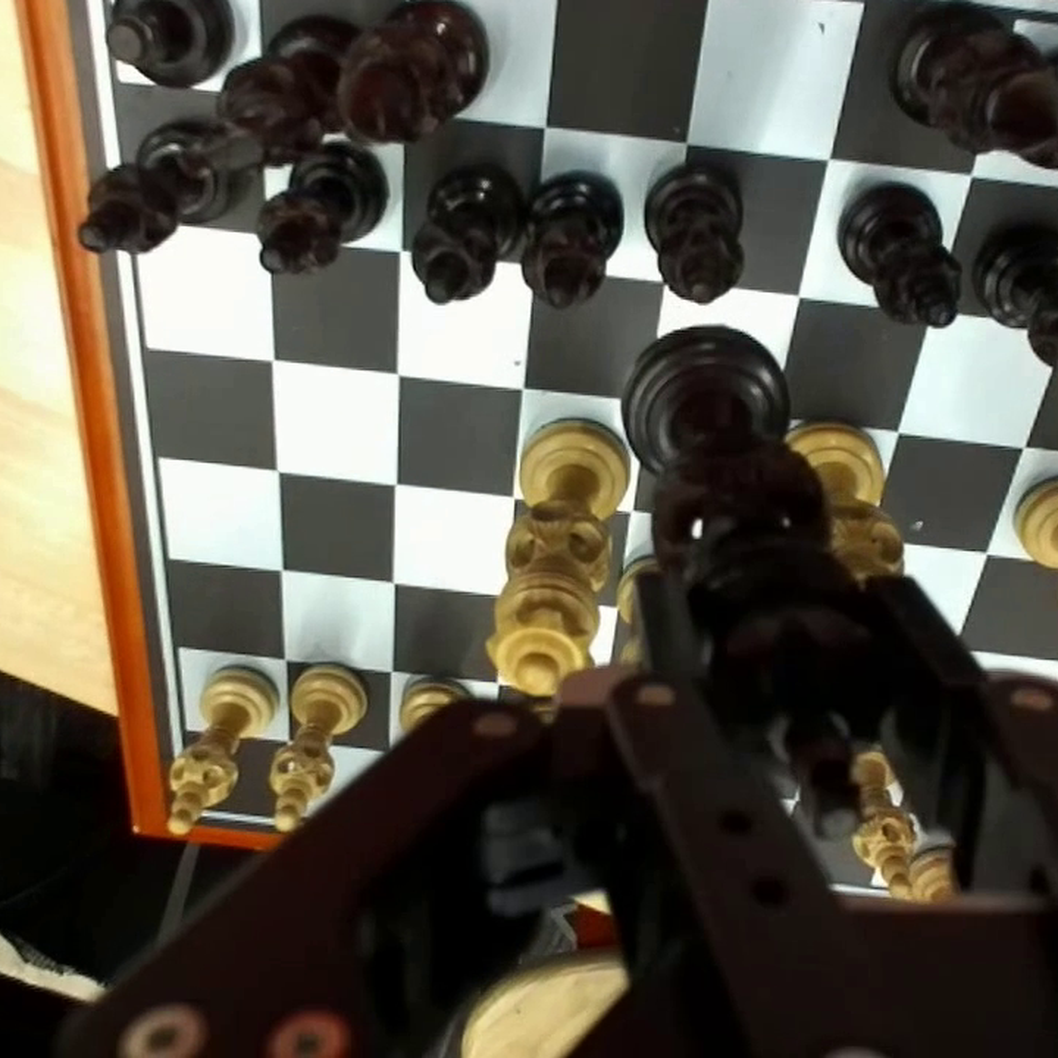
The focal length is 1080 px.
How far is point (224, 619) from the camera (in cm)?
38.9
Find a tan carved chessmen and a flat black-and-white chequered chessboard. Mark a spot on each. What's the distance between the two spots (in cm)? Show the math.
Tan carved chessmen: pixel (557, 544), depth ≈ 29.3 cm
Flat black-and-white chequered chessboard: pixel (334, 423), depth ≈ 34.7 cm
Offset across the image ≈ 8.3 cm
Depth offset = 34.7 − 29.3 = 5.4 cm
Distance = √(offset across the image² + depth offset²) = √(8.3² + 5.4²) = 9.9 cm
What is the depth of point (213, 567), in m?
0.378
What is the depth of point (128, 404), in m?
0.347
